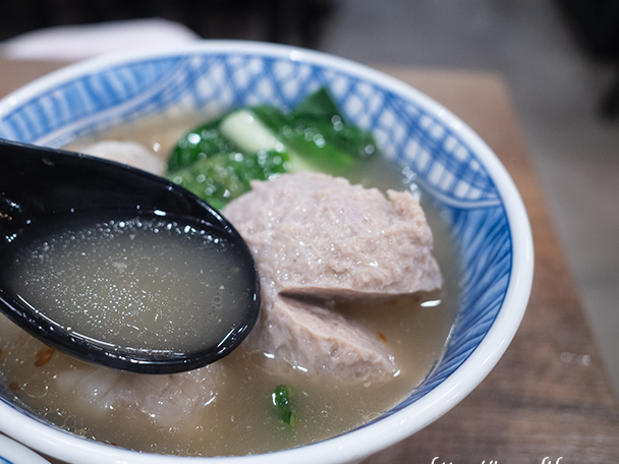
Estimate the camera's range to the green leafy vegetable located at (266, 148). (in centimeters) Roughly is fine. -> About 23 cm
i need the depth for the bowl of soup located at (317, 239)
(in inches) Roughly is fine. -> About 7 in
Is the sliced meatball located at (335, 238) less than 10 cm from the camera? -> No
